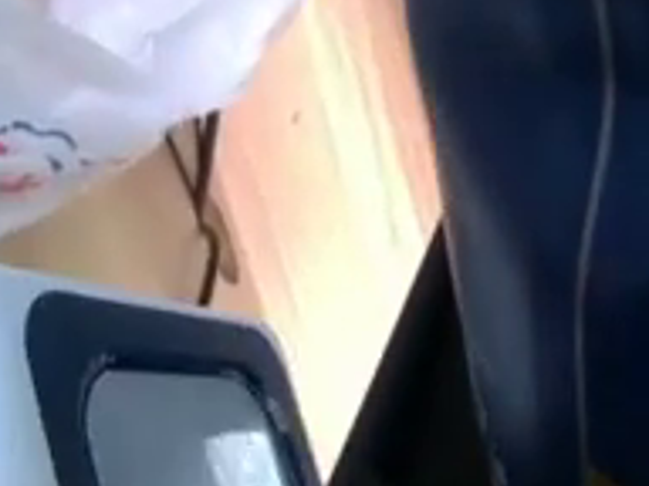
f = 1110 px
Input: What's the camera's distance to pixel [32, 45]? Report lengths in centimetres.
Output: Approximately 25.4 centimetres.
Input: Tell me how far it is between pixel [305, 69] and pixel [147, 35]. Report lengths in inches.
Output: ~8.4 inches
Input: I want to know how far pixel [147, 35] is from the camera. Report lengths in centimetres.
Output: About 33.9 centimetres.
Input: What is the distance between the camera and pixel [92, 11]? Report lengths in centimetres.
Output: I'd say 34.7 centimetres.
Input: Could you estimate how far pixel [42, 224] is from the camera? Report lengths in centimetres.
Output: 34.5 centimetres, roughly.
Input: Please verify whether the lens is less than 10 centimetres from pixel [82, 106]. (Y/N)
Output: N
